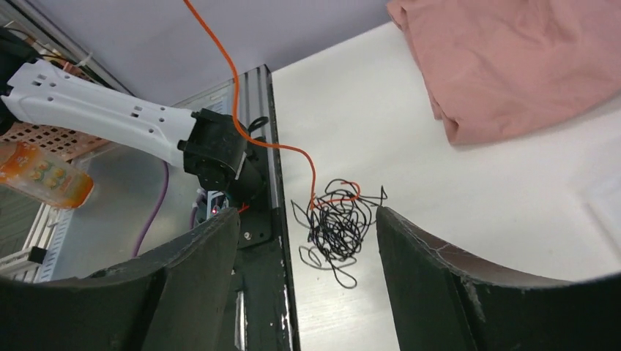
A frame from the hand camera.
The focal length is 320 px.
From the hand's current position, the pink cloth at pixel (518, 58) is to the right.
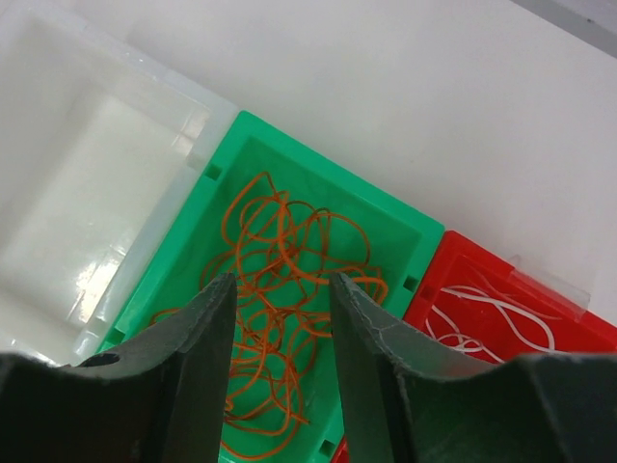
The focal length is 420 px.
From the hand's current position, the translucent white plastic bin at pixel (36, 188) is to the left.
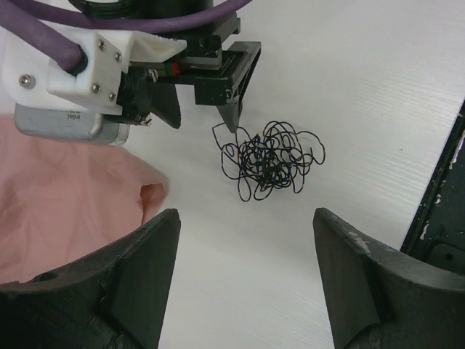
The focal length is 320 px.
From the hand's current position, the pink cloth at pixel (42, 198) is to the left.
